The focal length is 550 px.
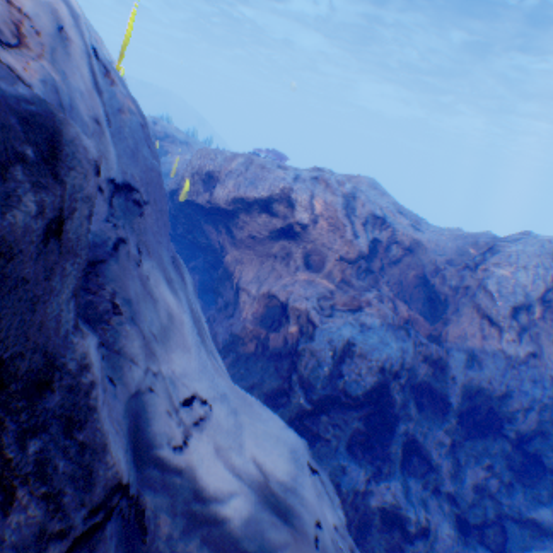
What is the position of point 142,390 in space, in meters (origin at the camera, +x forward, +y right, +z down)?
(3.01, -0.75, 0.62)

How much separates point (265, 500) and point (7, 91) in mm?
2462

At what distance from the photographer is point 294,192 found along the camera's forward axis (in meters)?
6.71

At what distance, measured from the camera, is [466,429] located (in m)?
6.12

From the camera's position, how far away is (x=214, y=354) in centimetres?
419

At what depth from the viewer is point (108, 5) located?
46818 mm

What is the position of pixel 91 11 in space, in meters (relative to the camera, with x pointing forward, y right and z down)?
(51.78, -18.97, -27.14)

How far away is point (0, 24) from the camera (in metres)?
2.83

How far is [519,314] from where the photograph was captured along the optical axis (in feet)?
21.4

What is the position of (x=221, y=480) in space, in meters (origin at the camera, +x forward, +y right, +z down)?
(3.04, -0.32, 1.09)

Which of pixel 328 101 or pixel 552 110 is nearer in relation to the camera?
pixel 552 110

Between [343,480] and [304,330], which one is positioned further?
[304,330]

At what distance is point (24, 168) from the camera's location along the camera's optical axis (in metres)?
1.72

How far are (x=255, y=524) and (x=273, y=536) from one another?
113 mm

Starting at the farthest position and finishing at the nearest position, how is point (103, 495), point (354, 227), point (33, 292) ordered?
point (354, 227) → point (103, 495) → point (33, 292)

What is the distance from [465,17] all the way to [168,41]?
3963cm

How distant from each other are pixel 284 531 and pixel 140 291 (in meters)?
1.61

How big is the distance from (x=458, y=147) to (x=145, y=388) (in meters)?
78.5

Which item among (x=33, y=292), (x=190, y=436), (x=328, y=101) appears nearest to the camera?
(x=33, y=292)

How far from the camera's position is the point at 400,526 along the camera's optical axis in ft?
17.2

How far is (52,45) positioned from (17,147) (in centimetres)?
180

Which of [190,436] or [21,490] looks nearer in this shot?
[21,490]

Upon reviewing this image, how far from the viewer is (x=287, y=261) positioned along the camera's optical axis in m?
6.80
